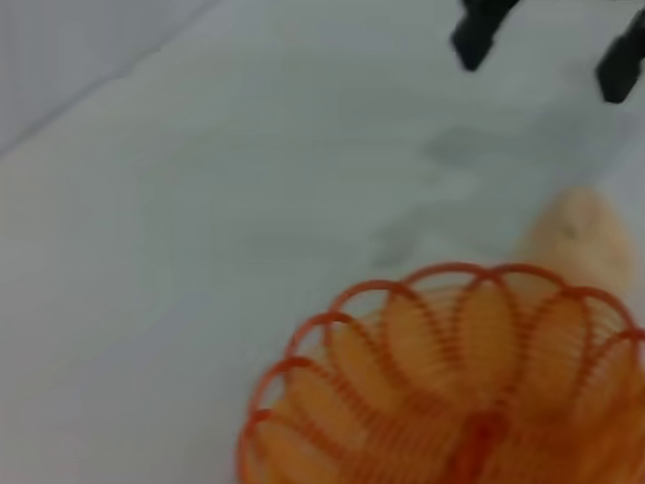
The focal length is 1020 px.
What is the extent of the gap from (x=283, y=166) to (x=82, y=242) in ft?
0.42

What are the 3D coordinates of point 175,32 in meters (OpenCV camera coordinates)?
(-0.111, -0.158, 0.777)

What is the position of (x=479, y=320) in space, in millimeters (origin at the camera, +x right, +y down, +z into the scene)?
(63, 32, 406)

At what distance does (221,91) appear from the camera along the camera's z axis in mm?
690

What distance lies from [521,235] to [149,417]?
0.22 meters

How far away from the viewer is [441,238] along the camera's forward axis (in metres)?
0.52

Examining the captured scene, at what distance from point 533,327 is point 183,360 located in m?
0.15

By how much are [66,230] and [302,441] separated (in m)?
0.24

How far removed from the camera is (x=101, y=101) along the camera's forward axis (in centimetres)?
67.5

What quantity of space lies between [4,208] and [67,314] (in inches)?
4.52

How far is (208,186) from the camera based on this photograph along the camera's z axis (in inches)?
22.51

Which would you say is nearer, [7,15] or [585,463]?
[585,463]

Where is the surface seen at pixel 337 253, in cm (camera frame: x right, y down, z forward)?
(0.8, 0.6, 50.8)

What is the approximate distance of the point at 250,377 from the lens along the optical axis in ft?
1.40

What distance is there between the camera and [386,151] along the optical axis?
0.61 meters

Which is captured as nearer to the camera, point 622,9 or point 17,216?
point 17,216

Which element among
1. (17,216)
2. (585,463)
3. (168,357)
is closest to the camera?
(585,463)

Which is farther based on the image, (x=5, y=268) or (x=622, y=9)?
(x=622, y=9)

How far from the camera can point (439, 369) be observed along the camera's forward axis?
39.7 centimetres

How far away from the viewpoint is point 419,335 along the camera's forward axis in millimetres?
400

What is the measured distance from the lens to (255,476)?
318 mm

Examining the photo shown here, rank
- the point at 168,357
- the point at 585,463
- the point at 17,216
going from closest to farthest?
the point at 585,463 → the point at 168,357 → the point at 17,216

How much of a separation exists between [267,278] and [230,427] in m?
0.11
